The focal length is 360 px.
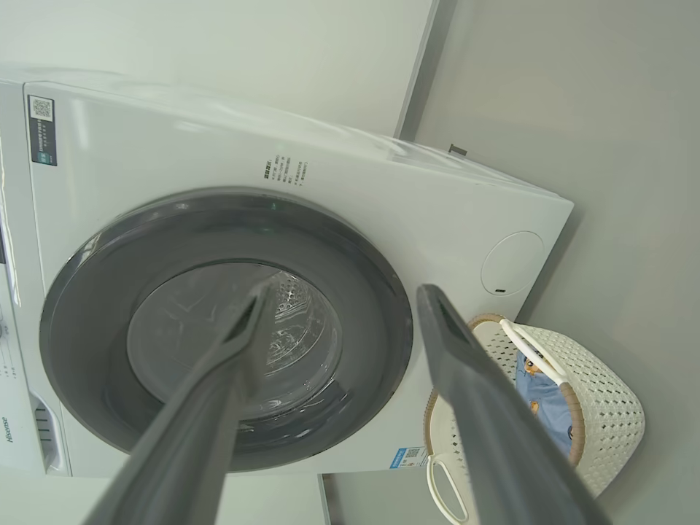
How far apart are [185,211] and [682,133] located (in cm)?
56.9

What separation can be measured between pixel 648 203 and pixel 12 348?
0.820m

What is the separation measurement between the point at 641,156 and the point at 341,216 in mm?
392

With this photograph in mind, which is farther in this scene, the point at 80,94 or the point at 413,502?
the point at 413,502

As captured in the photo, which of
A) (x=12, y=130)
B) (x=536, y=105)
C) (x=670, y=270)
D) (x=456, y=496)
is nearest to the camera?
(x=12, y=130)

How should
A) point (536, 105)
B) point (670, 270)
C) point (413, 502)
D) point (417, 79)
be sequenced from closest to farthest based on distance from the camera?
point (670, 270)
point (536, 105)
point (413, 502)
point (417, 79)

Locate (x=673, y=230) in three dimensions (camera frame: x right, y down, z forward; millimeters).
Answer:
(376, -37, 424)

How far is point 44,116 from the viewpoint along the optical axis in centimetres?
32.8

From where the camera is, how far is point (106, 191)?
1.199 feet

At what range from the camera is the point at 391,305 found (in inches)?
18.37

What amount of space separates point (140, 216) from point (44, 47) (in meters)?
0.774

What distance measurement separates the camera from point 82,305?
0.380 m

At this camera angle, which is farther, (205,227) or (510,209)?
(510,209)

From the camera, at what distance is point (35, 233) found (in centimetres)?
36.6

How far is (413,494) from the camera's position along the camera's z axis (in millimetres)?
835

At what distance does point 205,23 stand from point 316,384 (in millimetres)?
858

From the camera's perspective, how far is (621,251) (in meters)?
0.476

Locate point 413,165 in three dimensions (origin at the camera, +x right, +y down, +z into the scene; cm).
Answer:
(7.5, -11.7, 44.1)

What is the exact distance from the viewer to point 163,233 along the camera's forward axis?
0.371 meters

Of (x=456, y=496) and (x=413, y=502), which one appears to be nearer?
(x=456, y=496)

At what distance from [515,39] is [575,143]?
299mm

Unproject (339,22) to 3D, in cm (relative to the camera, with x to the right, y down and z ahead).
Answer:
(-2.9, -59.8, 92.0)

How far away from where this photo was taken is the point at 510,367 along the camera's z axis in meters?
0.551
